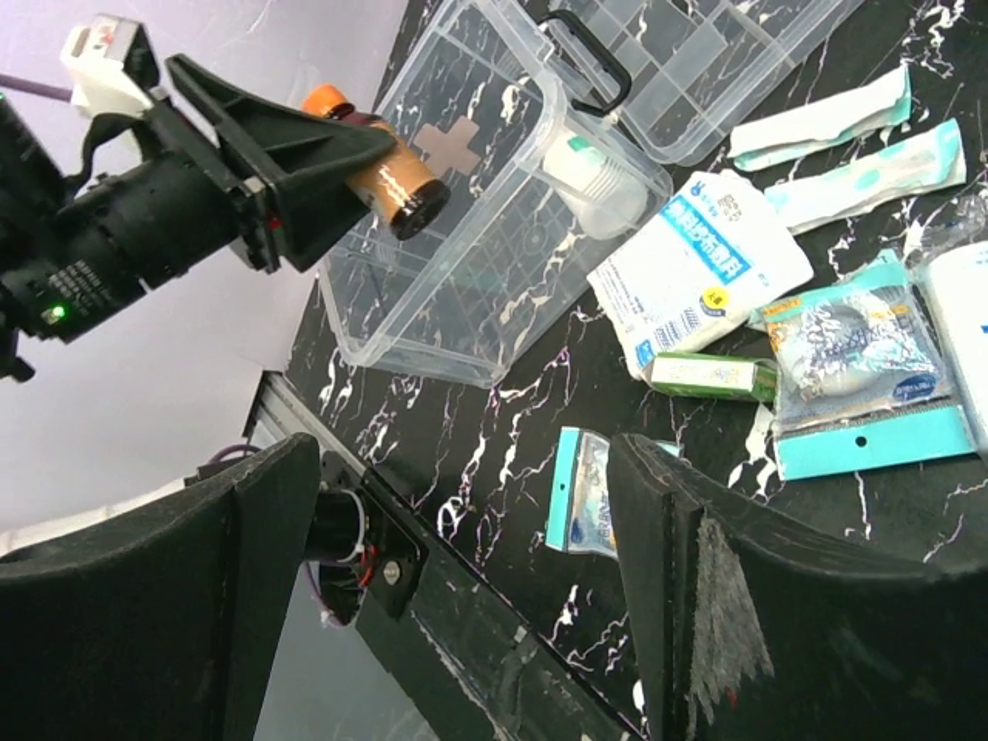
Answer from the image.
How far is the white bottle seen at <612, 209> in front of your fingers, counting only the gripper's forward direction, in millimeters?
225 millimeters
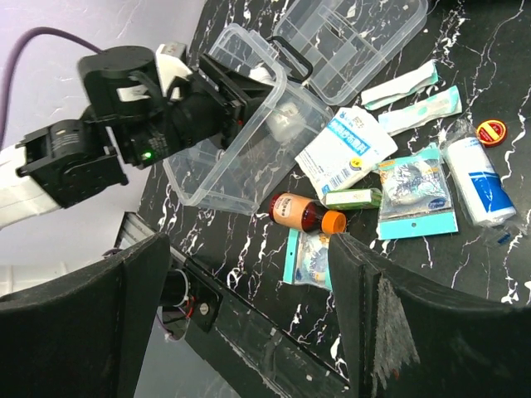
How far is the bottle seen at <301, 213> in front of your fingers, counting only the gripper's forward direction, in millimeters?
160 millimeters
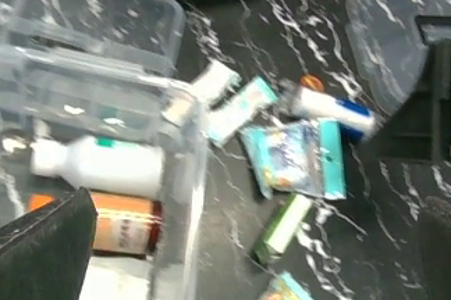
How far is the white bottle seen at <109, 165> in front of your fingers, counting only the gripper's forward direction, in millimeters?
175 millimeters
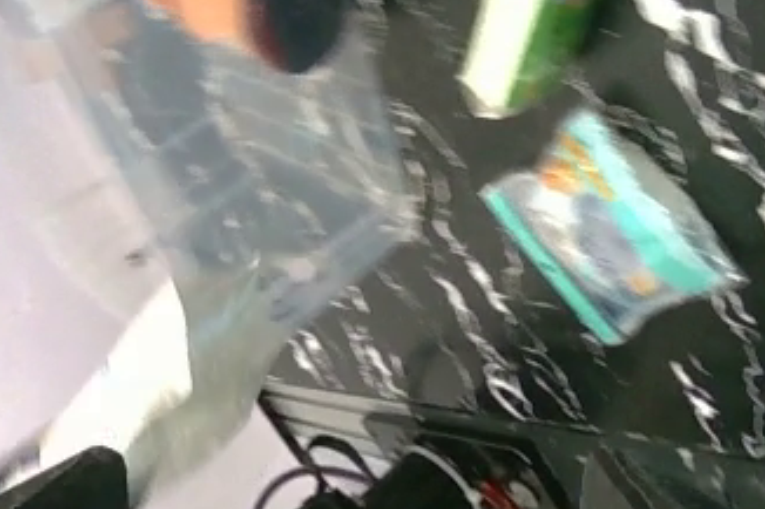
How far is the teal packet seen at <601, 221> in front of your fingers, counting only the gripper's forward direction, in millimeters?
151 millimeters
